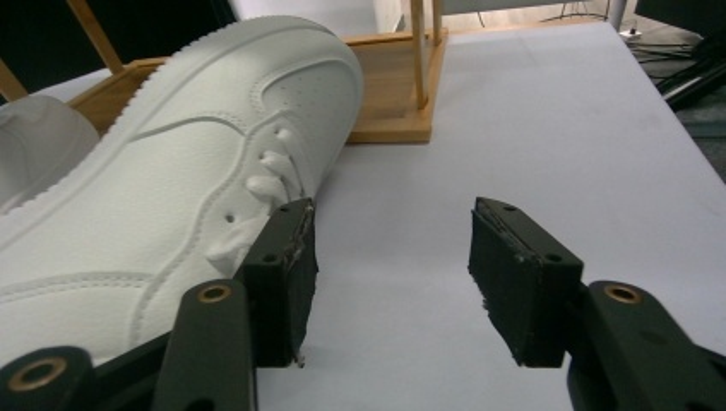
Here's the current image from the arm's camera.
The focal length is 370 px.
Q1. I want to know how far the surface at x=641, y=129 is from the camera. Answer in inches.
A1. 9.8 in

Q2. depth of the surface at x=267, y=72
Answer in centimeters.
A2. 17.2 cm

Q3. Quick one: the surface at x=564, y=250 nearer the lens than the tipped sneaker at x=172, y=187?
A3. yes

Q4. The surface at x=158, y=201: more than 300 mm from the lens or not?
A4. no

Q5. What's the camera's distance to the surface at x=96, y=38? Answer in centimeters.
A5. 49.8 cm

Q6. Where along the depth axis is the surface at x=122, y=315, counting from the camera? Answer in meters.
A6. 0.105 m

